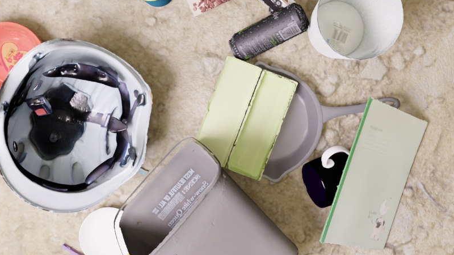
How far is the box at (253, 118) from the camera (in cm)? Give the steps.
Edge pixels: (262, 68), (223, 167)
Physical size ≈ 18.5 cm
Size in the image = √((262 - 223)² + (167 - 68)²) = 106 px
Focal length ≈ 520 px
Depth = focal length · physical size / size in the image = 520 · 18.5 / 106 = 90.8 cm
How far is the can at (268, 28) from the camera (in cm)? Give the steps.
Edge pixels: (231, 51), (305, 13)
Physical size ≈ 14.3 cm
Size in the image = √((305 - 231)² + (51 - 13)²) = 83 px
Depth = focal length · physical size / size in the image = 520 · 14.3 / 83 = 89.6 cm
